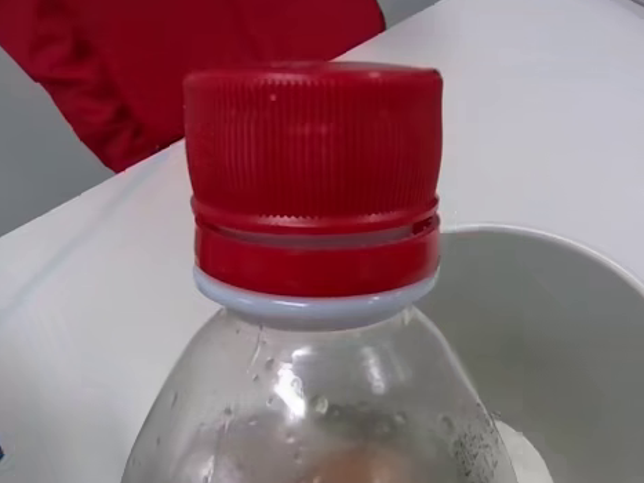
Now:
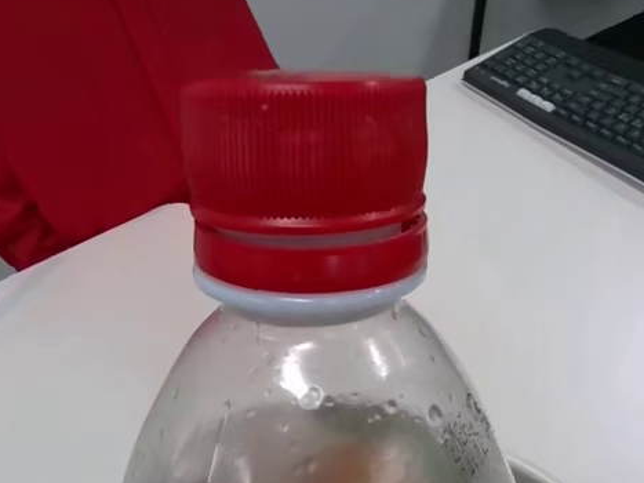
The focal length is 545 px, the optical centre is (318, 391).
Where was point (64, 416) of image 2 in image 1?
[176, 281]
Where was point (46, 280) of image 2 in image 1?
[155, 170]
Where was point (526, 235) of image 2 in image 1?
[607, 110]
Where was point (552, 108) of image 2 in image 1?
out of view
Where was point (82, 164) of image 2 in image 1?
[184, 61]
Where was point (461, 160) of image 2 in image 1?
[546, 40]
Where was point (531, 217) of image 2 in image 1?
[615, 92]
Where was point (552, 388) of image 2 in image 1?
[621, 251]
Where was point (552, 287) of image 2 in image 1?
[630, 159]
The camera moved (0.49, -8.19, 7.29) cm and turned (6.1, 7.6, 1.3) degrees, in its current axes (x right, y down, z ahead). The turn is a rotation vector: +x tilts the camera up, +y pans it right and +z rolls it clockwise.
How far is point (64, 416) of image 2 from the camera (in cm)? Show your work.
Same point in image 1: (176, 281)
Lens distortion: small
Without the rotation = (176, 281) rotated by (-6.1, -7.6, -1.3) degrees = (97, 341)
Shift in y = 341 - 416 = -75 px
Pixels from centre = 341 - 391 = -50 px
Depth = (focal length × move down - pixels from centre × move ahead) / shift = (545 × (-8.19) - (-50) × 7.29) / (-75) = (-4463.55 - (-364.5)) / (-75) = -4099.05 / (-75) = 54.7 cm
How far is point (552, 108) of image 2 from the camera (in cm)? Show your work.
Same point in image 1: out of view, so can't triangulate
Depth ≈ 69.3 cm
